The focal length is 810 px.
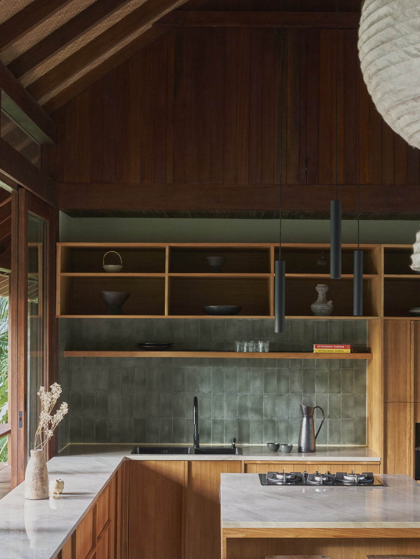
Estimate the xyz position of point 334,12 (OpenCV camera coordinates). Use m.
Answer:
(0.90, -1.94, 6.01)

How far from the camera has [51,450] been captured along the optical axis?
5.76 meters

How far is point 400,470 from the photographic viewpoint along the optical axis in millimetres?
5713

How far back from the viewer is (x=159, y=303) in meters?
6.37

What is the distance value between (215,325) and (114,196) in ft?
4.22

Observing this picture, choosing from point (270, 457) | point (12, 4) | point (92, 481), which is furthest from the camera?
point (270, 457)

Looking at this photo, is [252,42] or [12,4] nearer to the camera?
[12,4]

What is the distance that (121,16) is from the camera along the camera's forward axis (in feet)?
17.3

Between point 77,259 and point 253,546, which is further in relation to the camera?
point 77,259

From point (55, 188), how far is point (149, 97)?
95 centimetres

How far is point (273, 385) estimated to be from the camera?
6.34 m

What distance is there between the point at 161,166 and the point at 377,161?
1578mm

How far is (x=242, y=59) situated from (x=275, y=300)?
2.46 m

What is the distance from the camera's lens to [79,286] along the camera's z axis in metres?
6.41

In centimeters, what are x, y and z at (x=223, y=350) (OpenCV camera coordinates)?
(11, 55, 634)

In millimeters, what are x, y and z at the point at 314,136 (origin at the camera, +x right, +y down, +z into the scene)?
(770, -1049, 6018)

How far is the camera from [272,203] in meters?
5.95

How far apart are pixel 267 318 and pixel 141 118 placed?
1750 millimetres

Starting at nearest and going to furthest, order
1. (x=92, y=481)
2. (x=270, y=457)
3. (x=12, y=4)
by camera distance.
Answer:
(x=12, y=4) < (x=92, y=481) < (x=270, y=457)

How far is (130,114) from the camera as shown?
6.02 meters

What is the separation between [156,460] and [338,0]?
3565 mm

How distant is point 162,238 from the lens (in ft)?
21.1
